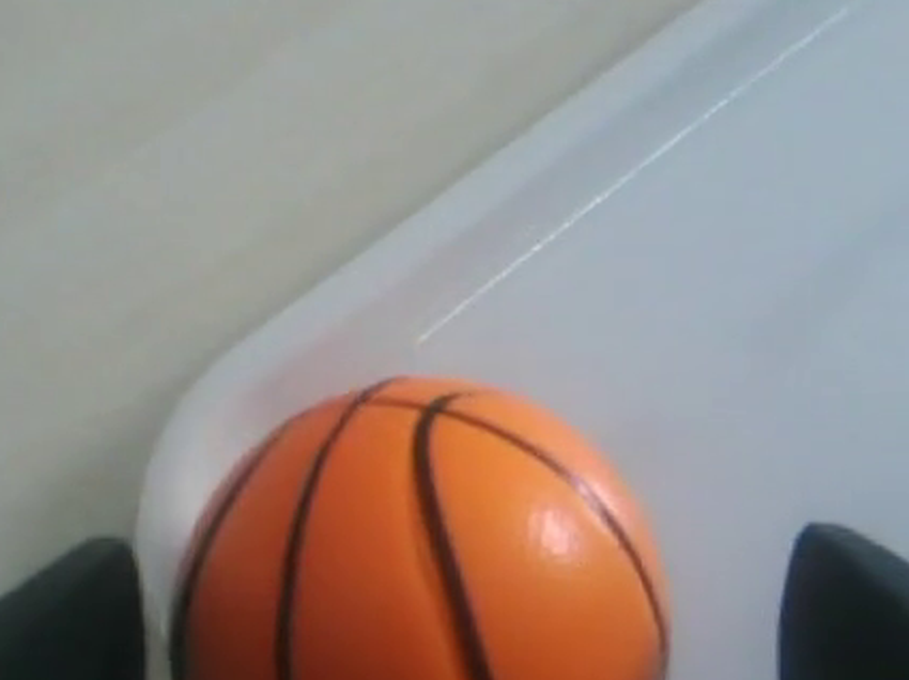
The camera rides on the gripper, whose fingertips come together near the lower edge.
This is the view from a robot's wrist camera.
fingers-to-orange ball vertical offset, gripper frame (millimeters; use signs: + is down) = -11
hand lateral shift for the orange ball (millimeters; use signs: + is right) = -6
